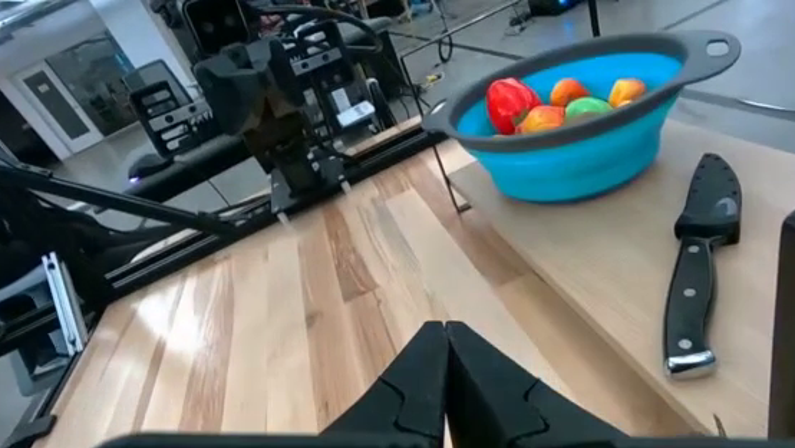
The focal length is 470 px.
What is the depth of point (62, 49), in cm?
393.3
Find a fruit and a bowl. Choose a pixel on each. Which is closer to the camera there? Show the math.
Fruit: pixel (513, 98), depth ~ 43.2 cm
Bowl: pixel (564, 164), depth ~ 33.9 cm
Depths: 33.9 < 43.2
Answer: bowl
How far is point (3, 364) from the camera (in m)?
0.693
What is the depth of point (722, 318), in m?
0.246
